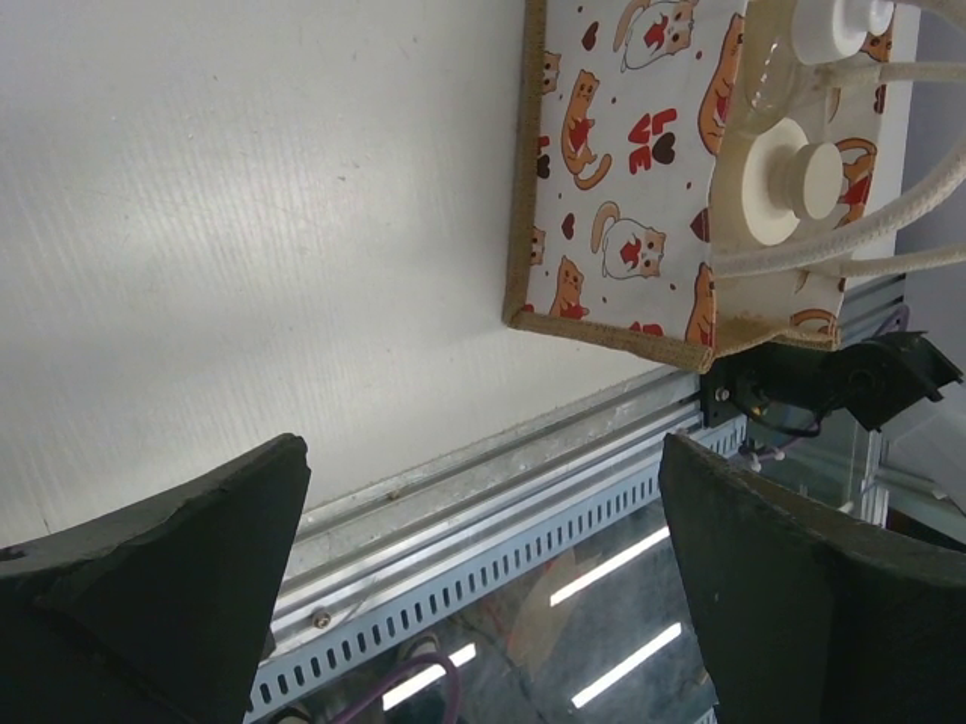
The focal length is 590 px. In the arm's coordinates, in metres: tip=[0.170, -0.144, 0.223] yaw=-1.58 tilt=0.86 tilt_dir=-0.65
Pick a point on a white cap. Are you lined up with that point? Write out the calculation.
White cap: at (830, 29)
Going straight down, the gripper lands at: (267, 331)
Error right in the picture ≈ 0.191 m
Error up in the picture ≈ 0.135 m
Picture right, in the arm's axes = (cos(yaw), sin(yaw)) = (cos(-1.58), sin(-1.58)) = (-0.009, -1.000)
Picture up, in the arm's axes = (-sin(yaw), cos(yaw)) = (1.000, -0.009)
Move = error right × picture right + error up × picture up = 0.191 × (-0.009, -1.000) + 0.135 × (1.000, -0.009) = (0.133, -0.192) m
Target = tip + move = (0.170, -0.144) + (0.133, -0.192) = (0.303, -0.336) m
Length of the move = √(0.133² + (-0.192)²) = 0.234 m
Lined up (within 0.02 m)? 0.234 ≥ 0.02, so no
